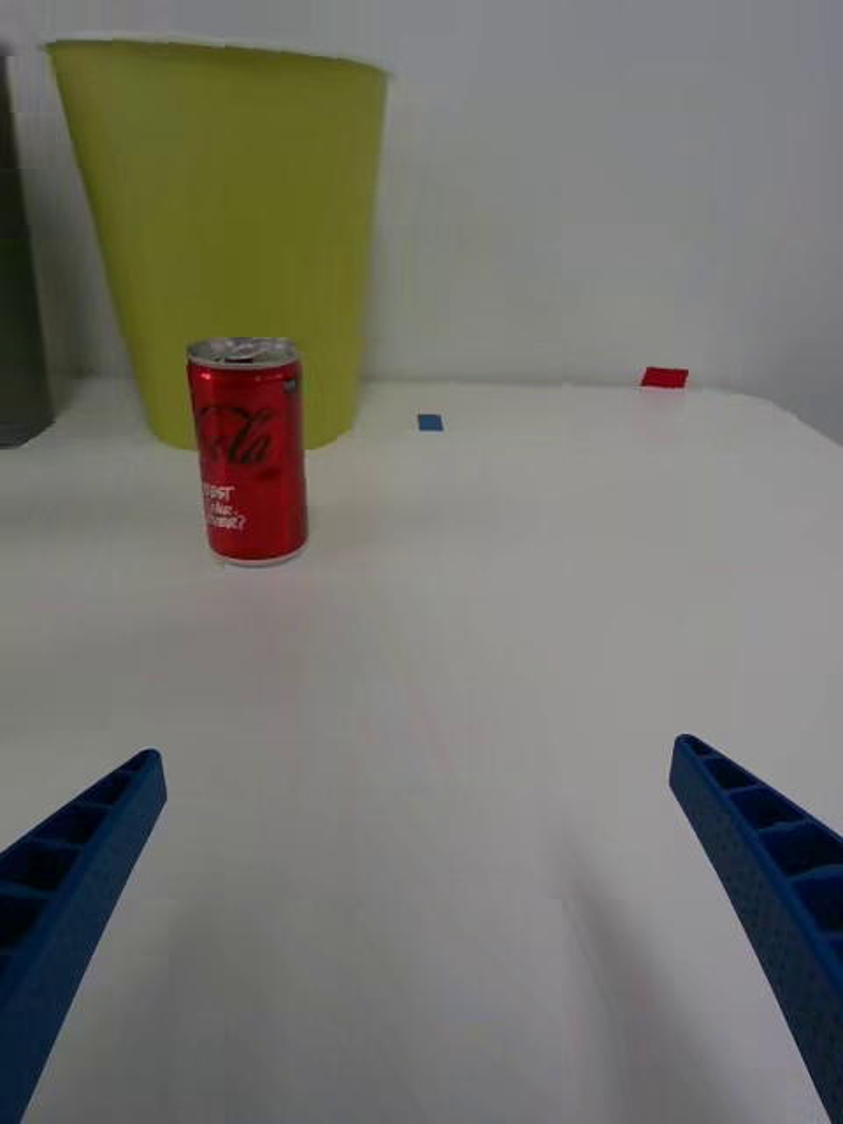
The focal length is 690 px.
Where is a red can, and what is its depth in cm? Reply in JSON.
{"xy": [248, 450], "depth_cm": 31.8}
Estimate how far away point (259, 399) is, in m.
0.307
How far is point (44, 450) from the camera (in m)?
0.465
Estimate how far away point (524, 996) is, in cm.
18.1
